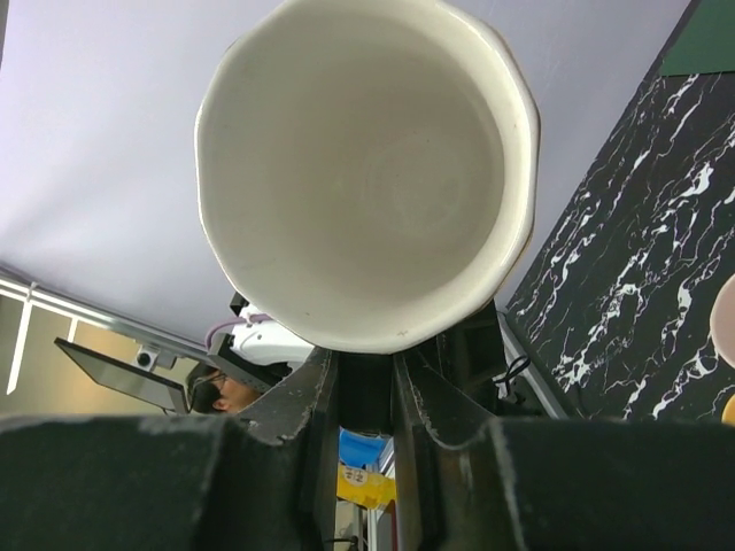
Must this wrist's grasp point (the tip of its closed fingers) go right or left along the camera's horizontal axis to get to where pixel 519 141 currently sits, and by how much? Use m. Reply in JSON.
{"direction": "right", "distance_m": 0.032}

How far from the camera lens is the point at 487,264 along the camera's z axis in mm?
103

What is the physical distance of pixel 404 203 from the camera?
0.13 meters

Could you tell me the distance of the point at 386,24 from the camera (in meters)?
0.09

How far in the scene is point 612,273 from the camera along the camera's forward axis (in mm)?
572

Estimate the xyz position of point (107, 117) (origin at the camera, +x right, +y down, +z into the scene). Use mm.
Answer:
(-427, -263, 717)

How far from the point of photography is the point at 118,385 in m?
0.79

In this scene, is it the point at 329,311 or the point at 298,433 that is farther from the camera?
the point at 329,311

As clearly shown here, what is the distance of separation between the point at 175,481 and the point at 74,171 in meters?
0.89

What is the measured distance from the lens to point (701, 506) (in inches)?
1.18

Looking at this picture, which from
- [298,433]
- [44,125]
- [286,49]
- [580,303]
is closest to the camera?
[298,433]

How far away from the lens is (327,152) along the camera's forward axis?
124mm

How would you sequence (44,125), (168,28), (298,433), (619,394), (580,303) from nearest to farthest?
(298,433) → (619,394) → (580,303) → (168,28) → (44,125)

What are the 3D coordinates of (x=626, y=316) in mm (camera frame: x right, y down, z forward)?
(298, 42, 522)

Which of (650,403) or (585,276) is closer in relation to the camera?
(650,403)

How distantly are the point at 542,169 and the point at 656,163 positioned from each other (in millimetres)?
198

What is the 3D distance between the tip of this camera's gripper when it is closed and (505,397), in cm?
57.7

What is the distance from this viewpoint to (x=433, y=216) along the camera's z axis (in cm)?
12.8

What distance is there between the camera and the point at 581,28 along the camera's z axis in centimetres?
67.5

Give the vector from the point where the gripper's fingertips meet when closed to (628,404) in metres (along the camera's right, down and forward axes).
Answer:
(0.273, 0.112, 0.322)

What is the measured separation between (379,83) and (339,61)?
1.1 centimetres

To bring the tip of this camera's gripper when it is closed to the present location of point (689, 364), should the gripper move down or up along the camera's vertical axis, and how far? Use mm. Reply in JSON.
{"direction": "down", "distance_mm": 60}

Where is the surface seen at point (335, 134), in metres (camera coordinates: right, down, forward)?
(-0.010, -0.040, 0.122)

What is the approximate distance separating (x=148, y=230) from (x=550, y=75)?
0.72 meters

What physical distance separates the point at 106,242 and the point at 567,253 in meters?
0.78

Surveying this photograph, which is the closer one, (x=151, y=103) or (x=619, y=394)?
(x=619, y=394)

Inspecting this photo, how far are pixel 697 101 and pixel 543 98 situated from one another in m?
0.22
